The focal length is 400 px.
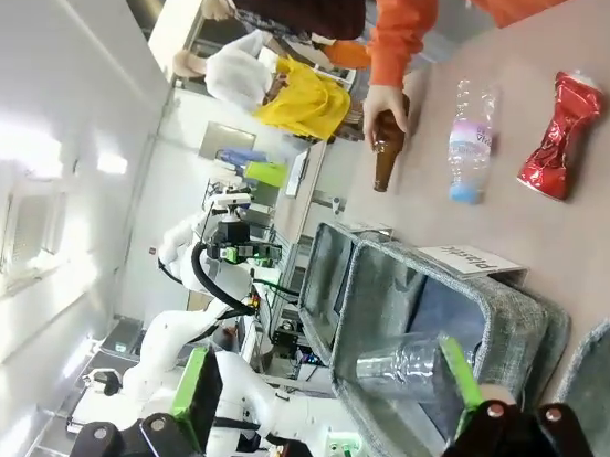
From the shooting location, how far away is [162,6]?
4.732 m

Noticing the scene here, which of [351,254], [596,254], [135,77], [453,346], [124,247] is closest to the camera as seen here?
[453,346]

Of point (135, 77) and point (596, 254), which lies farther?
point (135, 77)

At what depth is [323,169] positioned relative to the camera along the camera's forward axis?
2597mm

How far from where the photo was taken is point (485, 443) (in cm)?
8.0

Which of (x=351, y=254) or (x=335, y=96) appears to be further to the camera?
(x=335, y=96)

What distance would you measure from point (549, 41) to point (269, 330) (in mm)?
2107

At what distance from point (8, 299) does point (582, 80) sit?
125.99 inches

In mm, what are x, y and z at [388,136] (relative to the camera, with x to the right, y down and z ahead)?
(156, -174, 729)

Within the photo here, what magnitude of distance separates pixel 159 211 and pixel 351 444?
5.106m

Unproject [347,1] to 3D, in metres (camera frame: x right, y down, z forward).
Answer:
(0.197, -1.092, 1.703)

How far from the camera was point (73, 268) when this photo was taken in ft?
11.752

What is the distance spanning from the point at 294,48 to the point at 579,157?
233.1cm

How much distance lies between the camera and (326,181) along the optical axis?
2571mm

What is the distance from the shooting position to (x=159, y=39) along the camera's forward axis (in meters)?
4.844

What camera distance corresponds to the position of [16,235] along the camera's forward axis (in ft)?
7.637

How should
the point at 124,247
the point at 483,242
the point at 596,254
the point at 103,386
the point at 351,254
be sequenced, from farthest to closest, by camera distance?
the point at 124,247, the point at 103,386, the point at 351,254, the point at 483,242, the point at 596,254

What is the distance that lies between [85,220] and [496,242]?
13.386 feet

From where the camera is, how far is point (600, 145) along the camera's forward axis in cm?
29.2

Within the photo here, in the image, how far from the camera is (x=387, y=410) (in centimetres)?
49.0

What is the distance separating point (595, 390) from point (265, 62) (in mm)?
2446

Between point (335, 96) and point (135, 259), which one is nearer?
point (335, 96)

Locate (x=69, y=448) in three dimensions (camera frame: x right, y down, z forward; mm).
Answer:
(-2110, 1912, 2714)
